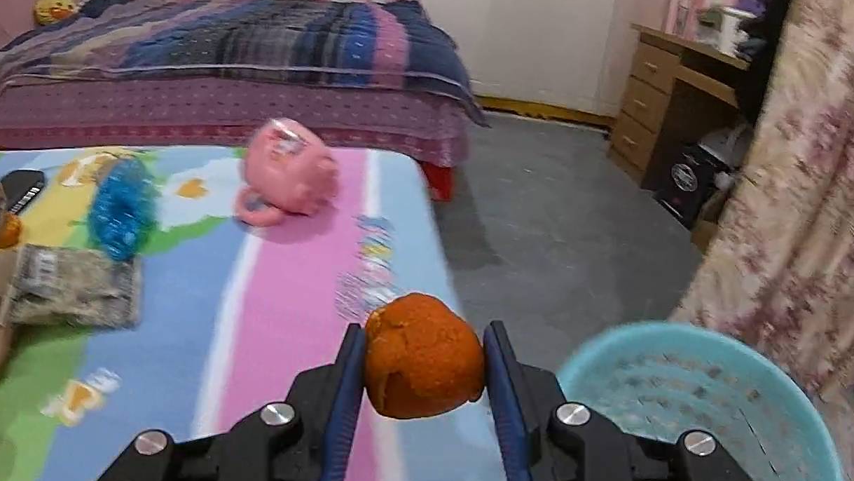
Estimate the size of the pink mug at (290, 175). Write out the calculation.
Real span ≈ 8.7 cm
Edges: (281, 219), (301, 126)
Apparent span = sqrt((301 - 281)^2 + (219 - 126)^2) = 95 px
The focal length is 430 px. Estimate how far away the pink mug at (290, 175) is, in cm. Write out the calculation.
Distance = focal length * real span / apparent span = 430 * 8.7 / 95 = 39.4 cm
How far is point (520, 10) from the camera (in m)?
2.244
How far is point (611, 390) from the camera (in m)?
0.302
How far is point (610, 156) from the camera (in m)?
2.145
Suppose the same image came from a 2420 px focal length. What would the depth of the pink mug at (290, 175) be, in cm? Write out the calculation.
Distance = focal length * real span / apparent span = 2420 * 8.7 / 95 = 221.6 cm
